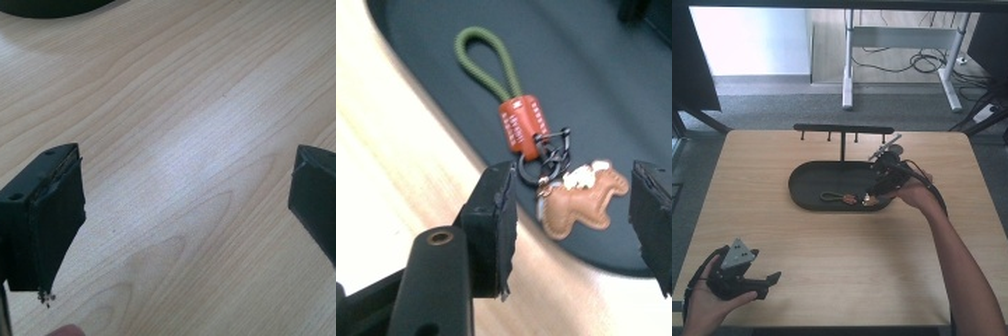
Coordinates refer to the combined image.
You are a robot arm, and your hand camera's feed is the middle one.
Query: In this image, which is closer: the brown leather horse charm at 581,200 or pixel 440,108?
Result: That would be the brown leather horse charm at 581,200.
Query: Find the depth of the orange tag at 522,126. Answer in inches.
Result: The depth is 7.6 in.
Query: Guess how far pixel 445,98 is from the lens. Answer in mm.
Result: Somewhere near 214 mm.
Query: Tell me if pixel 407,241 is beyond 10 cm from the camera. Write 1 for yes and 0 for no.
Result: 1
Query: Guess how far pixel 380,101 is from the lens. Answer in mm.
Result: Estimated at 220 mm.
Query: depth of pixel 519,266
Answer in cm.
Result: Estimated at 18.2 cm.
